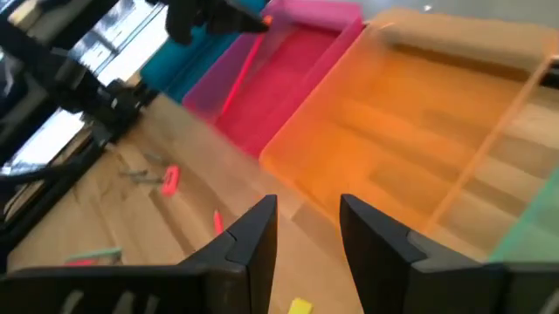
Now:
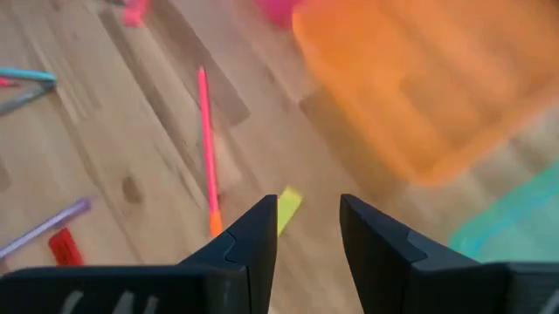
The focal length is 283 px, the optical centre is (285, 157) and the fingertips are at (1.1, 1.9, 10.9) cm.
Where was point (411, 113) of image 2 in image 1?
[385, 197]
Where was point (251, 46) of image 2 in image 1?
[250, 186]
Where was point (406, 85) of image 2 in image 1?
[374, 175]
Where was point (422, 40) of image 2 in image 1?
[375, 136]
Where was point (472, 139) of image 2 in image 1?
[442, 199]
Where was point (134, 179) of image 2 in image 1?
out of view
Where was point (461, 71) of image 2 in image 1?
[414, 149]
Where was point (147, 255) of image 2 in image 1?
out of view
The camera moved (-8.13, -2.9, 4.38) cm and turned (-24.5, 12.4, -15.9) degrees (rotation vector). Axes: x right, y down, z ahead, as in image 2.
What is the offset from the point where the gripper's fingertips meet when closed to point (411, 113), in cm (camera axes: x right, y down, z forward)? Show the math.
In image 1: (385, 197)
Lens distortion: small
Corrected for the turn = (385, 197) rotated by (24.5, -12.4, 15.9) degrees = (323, 93)
Shift in x = 323 − 411 = -88 px
Pixels from centre = 323 − 285 = 38 px
Depth = (focal length × move right − pixels from centre × move ahead) / shift = (283 × (-8.13) − 38 × 4.38) / (-88) = (-2300.79 − 166.44) / (-88) = -2467.23 / (-88) = 28.0 cm
Right of the camera = (x − centre x) × depth / focal length = (411 − 285) × 28.0 / 283 = 12.5 cm
Down from the camera = (y − centre y) × depth / focal length = (113 − 157) × 28.0 / 283 = -4.4 cm
From the fingertips = (right, down, depth) − fingertips = (12.5, -4.4, 28.0) − (1.1, 1.9, 10.9) = (11.4, -6.3, 17.1) cm
Would closing now pinch that exact spot? no
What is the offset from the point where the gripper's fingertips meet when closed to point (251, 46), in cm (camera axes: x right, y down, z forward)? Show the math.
In image 1: (250, 186)
Lens distortion: small
Corrected for the turn = (250, 186) rotated by (24.5, -12.4, 15.9) degrees = (191, 39)
Shift in x = 191 − 251 = -60 px
Pixels from centre = 191 − 285 = -94 px
Depth = (focal length × move right − pixels from centre × move ahead) / shift = (283 × (-8.13) − (-94) × 4.38) / (-60) = (-2300.79 − (-411.72)) / (-60) = -1889.07 / (-60) = 31.5 cm
Right of the camera = (x − centre x) × depth / focal length = (251 − 285) × 31.5 / 283 = -3.8 cm
Down from the camera = (y − centre y) × depth / focal length = (46 − 157) × 31.5 / 283 = -12.4 cm
From the fingertips = (right, down, depth) − fingertips = (-3.8, -12.4, 31.5) − (1.1, 1.9, 10.9) = (-4.9, -14.3, 20.6) cm
Would closing now pinch that exact spot? no
